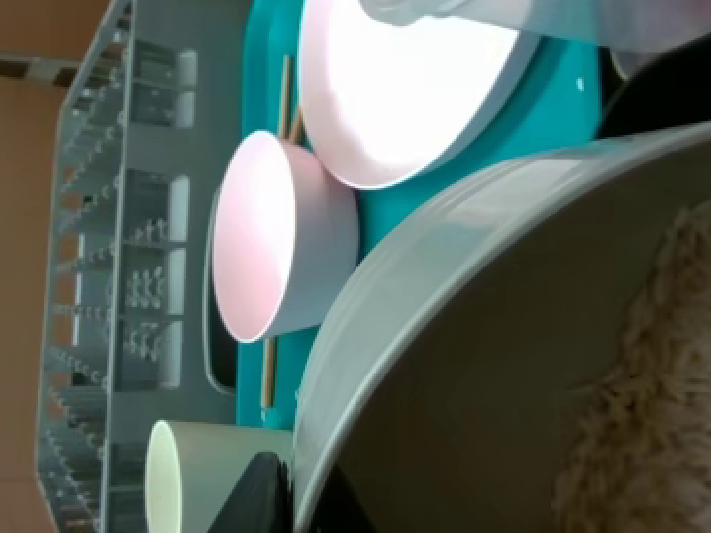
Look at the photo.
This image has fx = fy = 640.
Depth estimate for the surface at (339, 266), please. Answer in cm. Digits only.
33.2
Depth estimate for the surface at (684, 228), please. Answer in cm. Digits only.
13.1
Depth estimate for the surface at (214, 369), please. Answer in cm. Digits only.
45.9
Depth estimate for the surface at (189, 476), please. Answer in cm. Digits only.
32.7
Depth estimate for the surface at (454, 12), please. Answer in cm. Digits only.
14.6
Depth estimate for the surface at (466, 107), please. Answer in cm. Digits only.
27.5
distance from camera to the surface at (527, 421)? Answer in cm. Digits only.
14.3
